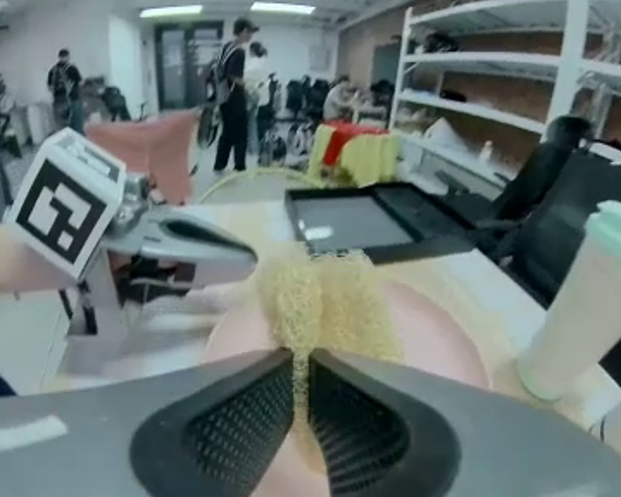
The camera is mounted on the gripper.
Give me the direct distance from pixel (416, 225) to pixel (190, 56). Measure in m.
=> Straight line: 6.223 m.
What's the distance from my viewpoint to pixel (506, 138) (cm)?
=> I'd say 190.6 cm.
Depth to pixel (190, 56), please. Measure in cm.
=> I'd estimate 435.4 cm.
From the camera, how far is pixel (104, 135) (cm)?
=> About 108.5 cm.
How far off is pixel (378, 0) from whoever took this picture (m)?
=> About 3.346 m.
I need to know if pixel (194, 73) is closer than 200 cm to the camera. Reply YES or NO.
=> NO
